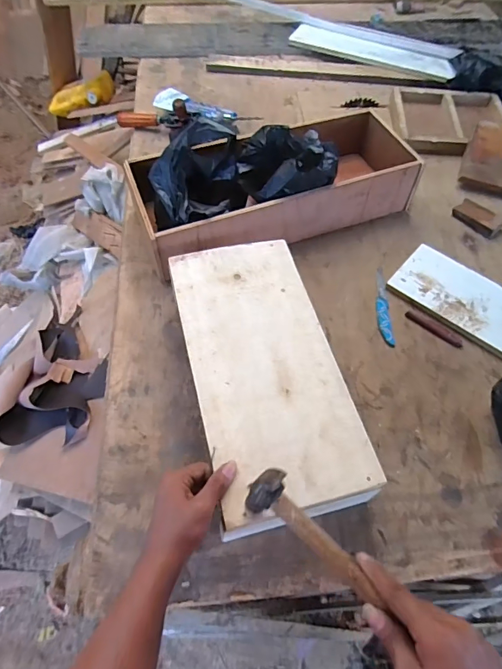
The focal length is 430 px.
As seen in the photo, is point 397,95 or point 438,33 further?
point 438,33

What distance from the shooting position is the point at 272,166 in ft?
2.584

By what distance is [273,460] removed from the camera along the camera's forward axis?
520 mm

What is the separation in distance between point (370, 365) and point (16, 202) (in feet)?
7.027

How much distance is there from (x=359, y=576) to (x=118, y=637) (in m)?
0.225

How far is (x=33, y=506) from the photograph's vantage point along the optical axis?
37.40 inches

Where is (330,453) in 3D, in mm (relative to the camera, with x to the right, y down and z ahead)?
(100, 149, 533)

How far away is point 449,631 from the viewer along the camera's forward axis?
339 mm

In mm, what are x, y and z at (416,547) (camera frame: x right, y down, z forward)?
(223, 286, 571)

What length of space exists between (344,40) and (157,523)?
4.658 feet

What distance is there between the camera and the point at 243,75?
47.59 inches

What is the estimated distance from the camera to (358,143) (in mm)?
973

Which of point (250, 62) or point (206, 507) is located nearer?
point (206, 507)

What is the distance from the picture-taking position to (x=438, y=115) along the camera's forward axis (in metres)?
1.079

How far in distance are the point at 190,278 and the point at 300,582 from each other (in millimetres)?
454

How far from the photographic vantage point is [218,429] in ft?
1.787

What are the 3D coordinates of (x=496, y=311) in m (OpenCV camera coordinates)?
(0.440, -0.040, 0.764)

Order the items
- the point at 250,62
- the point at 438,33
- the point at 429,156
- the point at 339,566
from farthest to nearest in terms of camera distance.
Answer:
the point at 438,33 > the point at 250,62 > the point at 429,156 > the point at 339,566

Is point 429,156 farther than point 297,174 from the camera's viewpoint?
Yes

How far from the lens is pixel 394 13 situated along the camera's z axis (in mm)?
1468

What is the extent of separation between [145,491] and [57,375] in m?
0.551

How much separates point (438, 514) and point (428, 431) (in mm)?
123

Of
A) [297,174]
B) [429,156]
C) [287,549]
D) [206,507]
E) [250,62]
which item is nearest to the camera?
[206,507]
